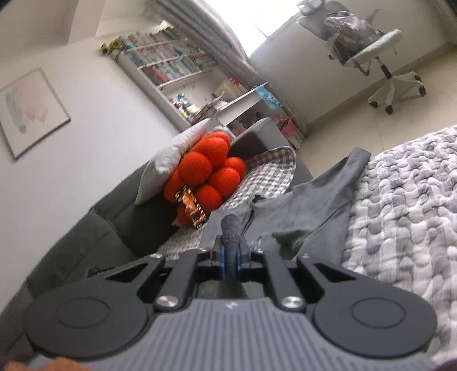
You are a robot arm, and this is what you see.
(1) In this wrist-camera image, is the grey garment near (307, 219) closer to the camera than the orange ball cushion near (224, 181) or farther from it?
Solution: Closer
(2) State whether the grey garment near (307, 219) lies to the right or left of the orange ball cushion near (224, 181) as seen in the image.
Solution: Right
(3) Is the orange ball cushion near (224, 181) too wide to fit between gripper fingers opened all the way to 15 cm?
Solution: No
